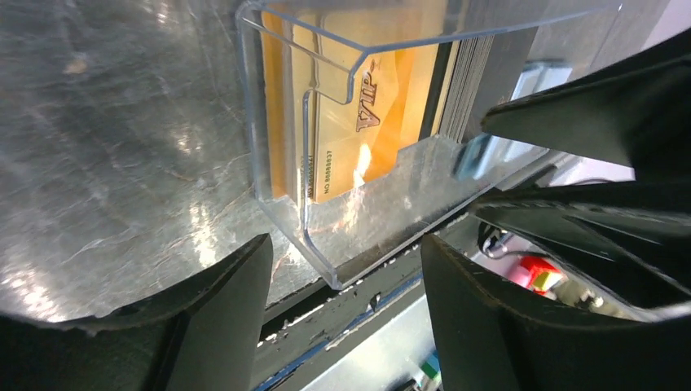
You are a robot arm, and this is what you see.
The depth of the point at 233,168 is 6 in.
In camera coordinates, the point at 400,78 has a depth of 7 in.
In the real scene, the point at 609,85 and the point at 233,168 are separated by 6 in, point to point.
The range from the camera to the point at 0,217 is 4 in.
The point at 96,153 lies at roughly 5 in from the camera.
As for the point at 268,25 and the point at 397,287, the farther away is the point at 397,287.
distance from the point at 397,287 to the point at 268,25 is roughly 12 in
